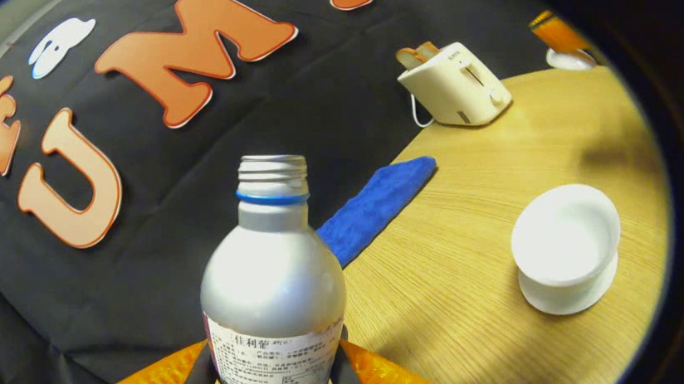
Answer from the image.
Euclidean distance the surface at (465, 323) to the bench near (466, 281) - 5 cm
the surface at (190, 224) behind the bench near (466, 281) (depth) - 22 cm
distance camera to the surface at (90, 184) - 36 cm
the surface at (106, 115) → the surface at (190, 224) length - 33 cm
